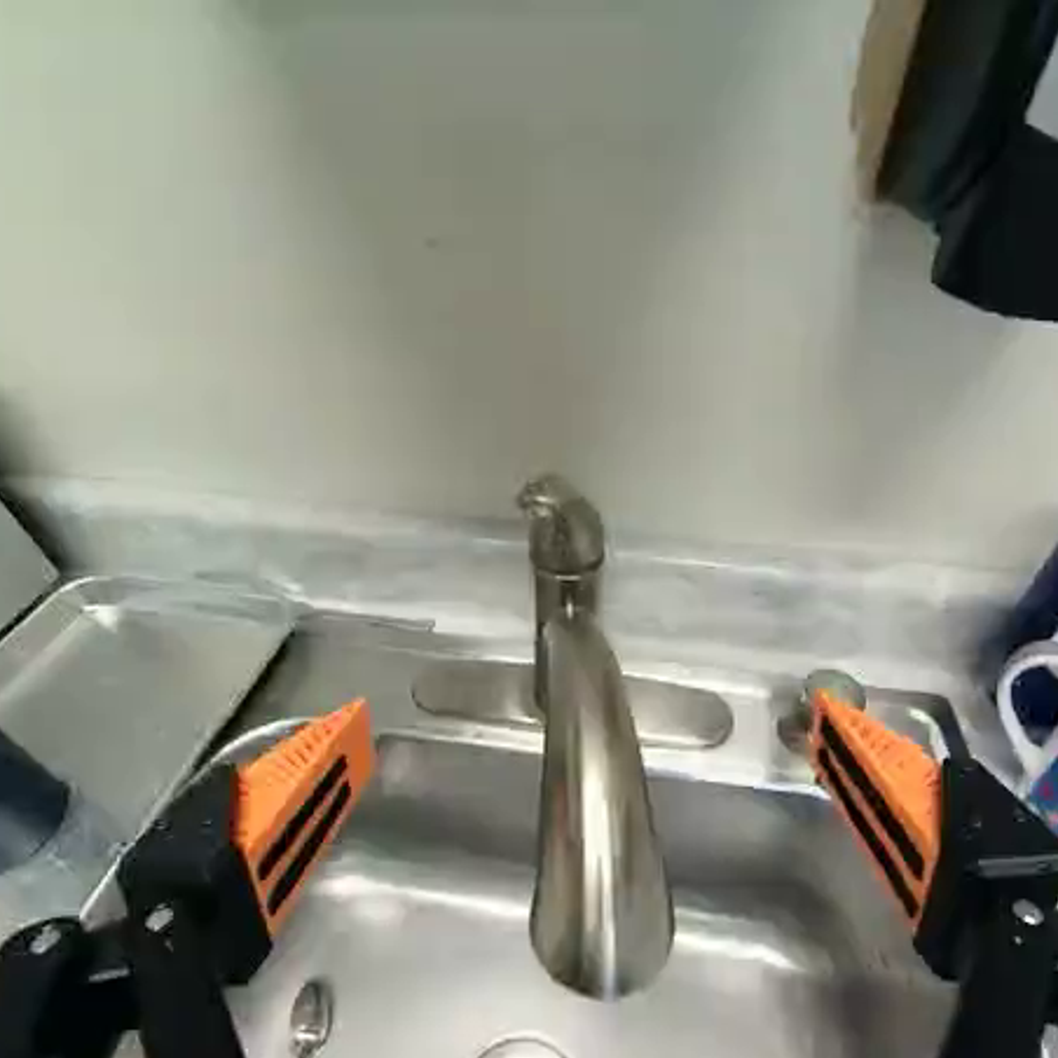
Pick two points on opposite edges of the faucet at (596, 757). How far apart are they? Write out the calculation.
True size ~ 23.3 cm
Endpoints: (590, 505), (603, 999)
Size in pixels = sqrt((603 - 590)**2 + (999 - 505)**2) = 494 px
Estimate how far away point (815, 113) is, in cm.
27.2
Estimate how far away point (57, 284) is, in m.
0.385
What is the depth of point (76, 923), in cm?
10.7
